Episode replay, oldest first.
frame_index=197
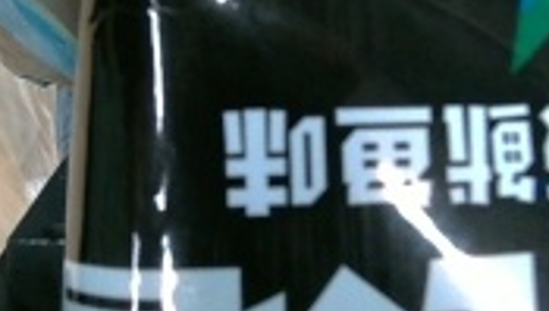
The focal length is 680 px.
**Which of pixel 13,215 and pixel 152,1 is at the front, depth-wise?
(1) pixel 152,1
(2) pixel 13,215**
(1)

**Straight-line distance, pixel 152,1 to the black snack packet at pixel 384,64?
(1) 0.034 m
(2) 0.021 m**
(2)

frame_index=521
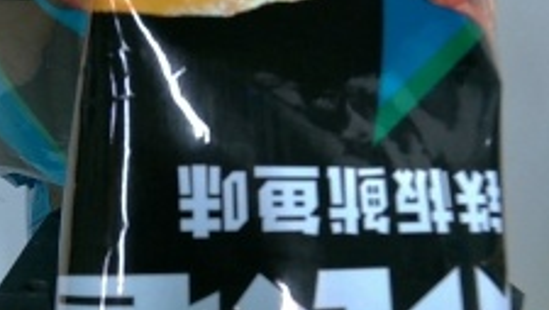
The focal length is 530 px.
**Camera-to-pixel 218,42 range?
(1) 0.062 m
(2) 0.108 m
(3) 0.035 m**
(1)

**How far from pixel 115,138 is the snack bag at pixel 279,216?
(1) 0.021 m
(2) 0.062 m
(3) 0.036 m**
(1)

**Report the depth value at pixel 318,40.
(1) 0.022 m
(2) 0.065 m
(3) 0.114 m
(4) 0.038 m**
(2)

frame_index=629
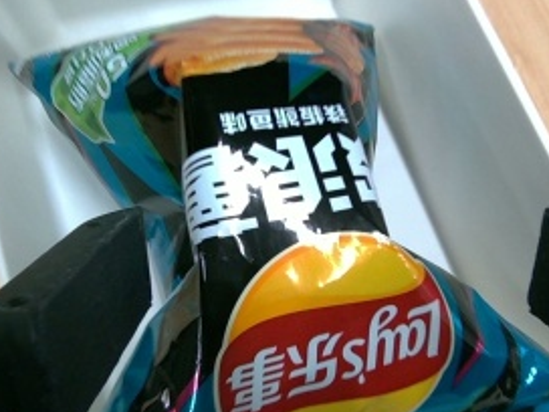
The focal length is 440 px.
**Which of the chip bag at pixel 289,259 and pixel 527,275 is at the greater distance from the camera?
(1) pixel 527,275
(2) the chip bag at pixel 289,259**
(1)

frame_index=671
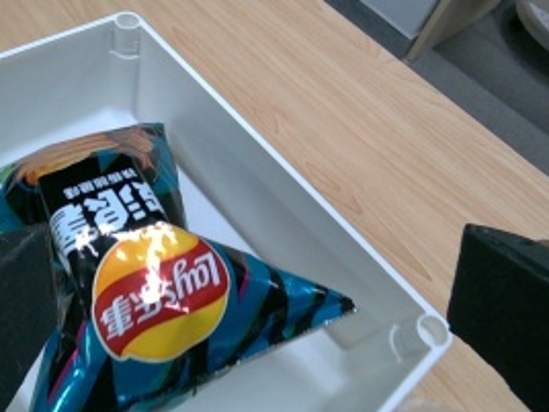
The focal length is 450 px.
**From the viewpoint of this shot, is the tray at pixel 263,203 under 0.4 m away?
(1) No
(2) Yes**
(2)

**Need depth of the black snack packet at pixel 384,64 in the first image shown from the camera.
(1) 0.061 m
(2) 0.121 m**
(1)

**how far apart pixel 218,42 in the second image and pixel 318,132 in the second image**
0.016 m

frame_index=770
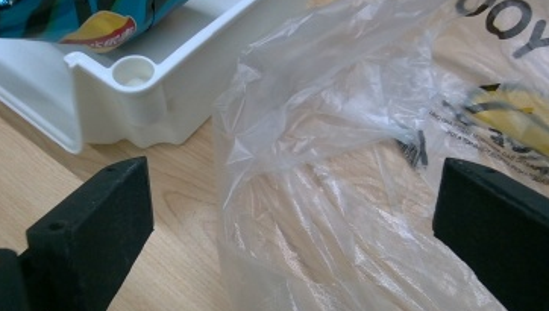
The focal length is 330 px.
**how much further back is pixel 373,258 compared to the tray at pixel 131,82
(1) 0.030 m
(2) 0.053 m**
(2)

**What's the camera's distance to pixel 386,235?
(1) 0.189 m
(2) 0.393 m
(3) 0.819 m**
(1)

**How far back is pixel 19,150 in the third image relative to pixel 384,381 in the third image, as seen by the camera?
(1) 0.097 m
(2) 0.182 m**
(1)

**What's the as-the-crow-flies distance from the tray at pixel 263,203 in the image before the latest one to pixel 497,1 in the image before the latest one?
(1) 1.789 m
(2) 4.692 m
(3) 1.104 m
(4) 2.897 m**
(1)

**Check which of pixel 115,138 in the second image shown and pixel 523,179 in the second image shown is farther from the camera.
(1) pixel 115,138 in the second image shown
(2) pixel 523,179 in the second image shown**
(2)

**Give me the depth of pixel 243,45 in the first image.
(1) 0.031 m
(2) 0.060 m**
(2)

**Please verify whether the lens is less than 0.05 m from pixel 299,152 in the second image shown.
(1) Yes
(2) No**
(2)

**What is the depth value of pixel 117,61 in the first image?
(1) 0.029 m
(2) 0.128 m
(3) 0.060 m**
(3)

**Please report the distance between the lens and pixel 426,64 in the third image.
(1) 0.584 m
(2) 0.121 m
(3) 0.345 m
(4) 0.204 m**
(4)

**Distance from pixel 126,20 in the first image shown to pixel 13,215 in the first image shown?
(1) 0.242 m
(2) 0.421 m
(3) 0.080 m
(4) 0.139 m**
(4)

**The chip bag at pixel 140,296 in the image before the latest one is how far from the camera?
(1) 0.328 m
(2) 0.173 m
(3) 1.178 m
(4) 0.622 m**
(2)

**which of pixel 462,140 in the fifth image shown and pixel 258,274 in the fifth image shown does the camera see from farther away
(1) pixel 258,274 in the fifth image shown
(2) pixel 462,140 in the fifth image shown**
(2)

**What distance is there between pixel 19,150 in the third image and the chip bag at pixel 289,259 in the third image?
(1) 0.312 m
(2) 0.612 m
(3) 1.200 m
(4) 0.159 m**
(4)

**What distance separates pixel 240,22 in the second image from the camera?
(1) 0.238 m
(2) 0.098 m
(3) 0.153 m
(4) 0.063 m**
(4)

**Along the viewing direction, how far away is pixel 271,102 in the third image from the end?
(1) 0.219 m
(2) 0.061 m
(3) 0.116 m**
(3)

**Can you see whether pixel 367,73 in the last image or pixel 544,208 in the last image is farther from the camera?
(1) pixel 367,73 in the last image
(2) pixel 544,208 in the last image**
(1)

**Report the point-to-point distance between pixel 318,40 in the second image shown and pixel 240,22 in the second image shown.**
0.010 m

